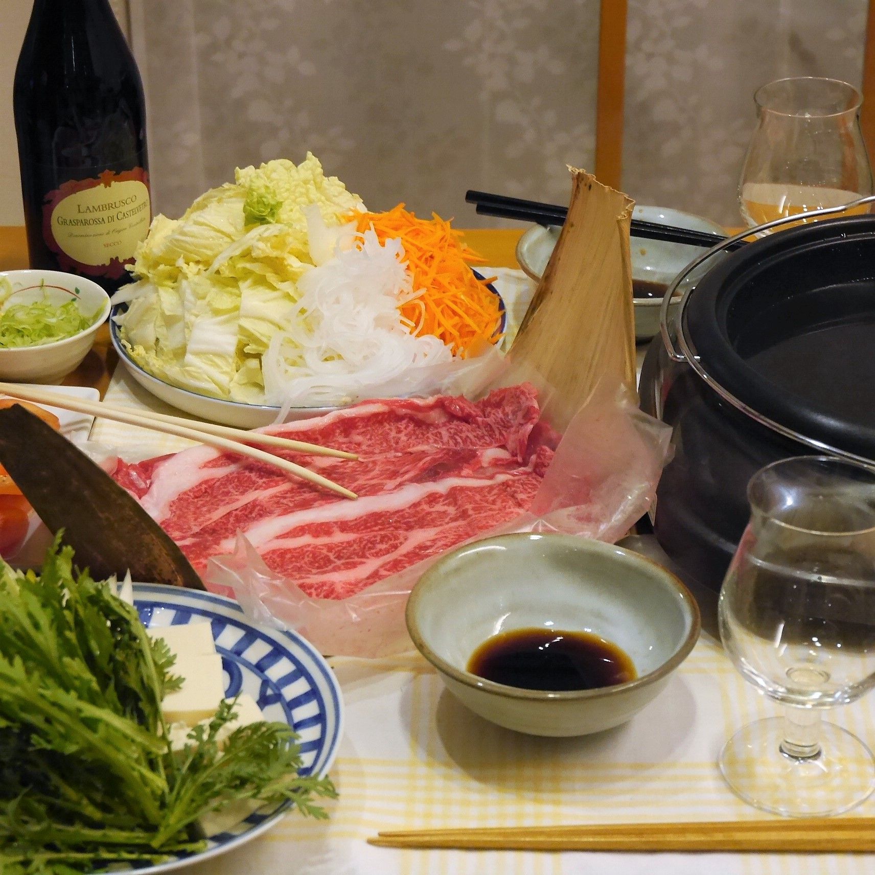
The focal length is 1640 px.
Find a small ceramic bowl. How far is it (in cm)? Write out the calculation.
Location: (551, 604)
Edge pixels: (407, 613), (698, 634)
Size in pixels = sqrt((698 - 407)**2 + (634 - 613)**2) = 292 px
Real size ~ 14.1 cm
Distance from the camera = focal length * real size / size in pixels = 1640 * 14.1 / 292 = 79.2 cm
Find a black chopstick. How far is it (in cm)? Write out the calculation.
Location: (561, 212)
Edge pixels: (464, 197), (743, 244)
Size in pixels = sqrt((743 - 464)**2 + (244 - 197)**2) = 283 px
Real size ~ 18.4 cm
Distance from the camera = focal length * real size / size in pixels = 1640 * 18.4 / 283 = 106.6 cm
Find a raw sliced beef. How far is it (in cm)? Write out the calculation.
Location: (392, 482)
Edge pixels: (158, 521), (549, 454)
Size in pixels = sqrt((549 - 158)**2 + (521 - 454)**2) = 397 px
Real size ~ 22.0 cm
Distance from the camera = focal length * real size / size in pixels = 1640 * 22.0 / 397 = 90.9 cm
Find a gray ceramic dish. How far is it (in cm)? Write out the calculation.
Location: (642, 257)
Edge pixels: (516, 257), (724, 233)
Size in pixels = sqrt((724 - 516)**2 + (257 - 233)**2) = 209 px
Real size ~ 14.8 cm
Distance from the camera = focal length * real size / size in pixels = 1640 * 14.8 / 209 = 116.1 cm
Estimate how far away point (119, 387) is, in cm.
106.8
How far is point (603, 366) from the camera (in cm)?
96.1
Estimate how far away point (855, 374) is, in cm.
85.7
